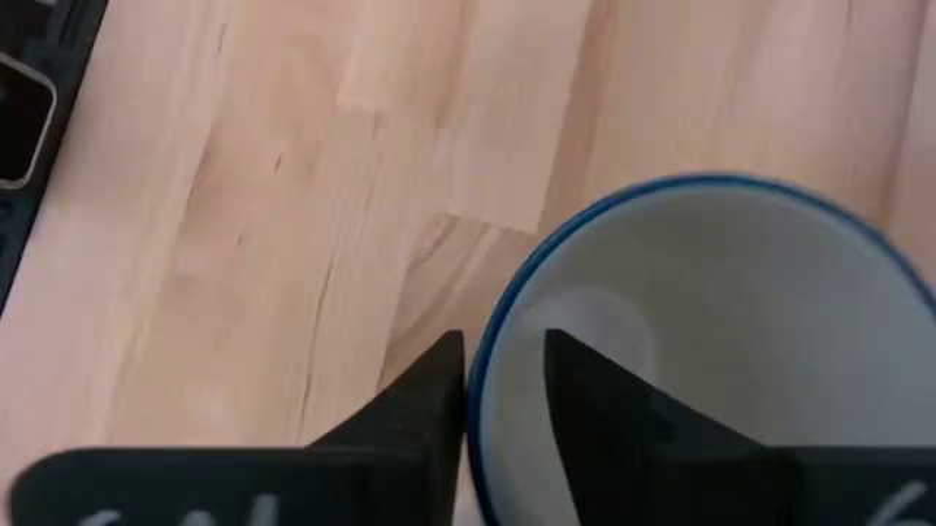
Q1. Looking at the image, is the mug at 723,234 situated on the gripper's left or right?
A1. right

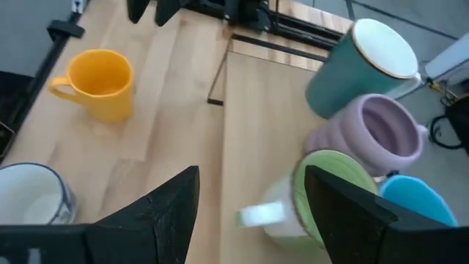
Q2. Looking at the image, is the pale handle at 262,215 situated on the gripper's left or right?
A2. right

